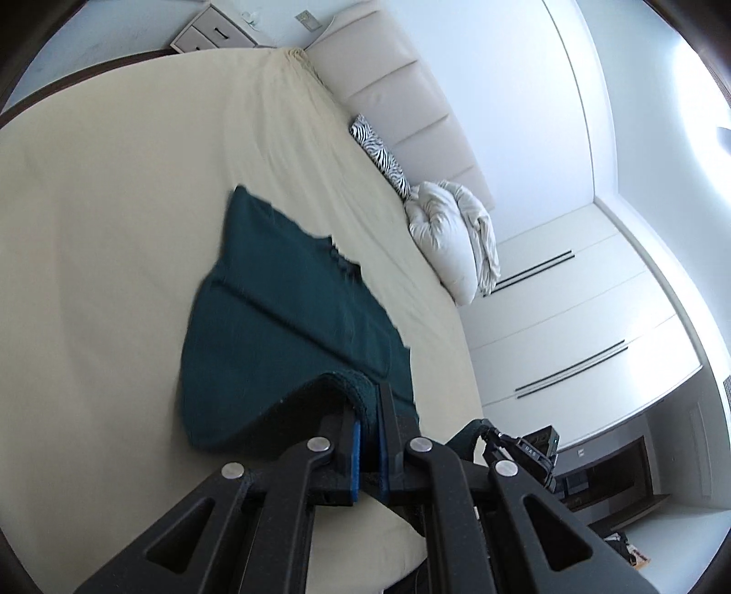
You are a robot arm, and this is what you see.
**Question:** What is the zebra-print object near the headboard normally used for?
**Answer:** It is a pillow, normally used to support the head or to decorate a bed.

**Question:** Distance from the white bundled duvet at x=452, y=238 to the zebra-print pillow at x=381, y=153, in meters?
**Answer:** 0.7 m

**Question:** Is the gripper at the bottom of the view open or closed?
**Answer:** Nearly closed, with fabric between its fingers.

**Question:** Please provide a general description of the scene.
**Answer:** The photo shows a bedroom in which a dark green garment lies on a bed with a cream-coloured sheet, and a gripper in the foreground is holding part of the garment. A zebra-print pillow and a bundled white duvet rest near the padded headboard. White cabinetry with dark handles and part of another robotic arm are visible on the right.

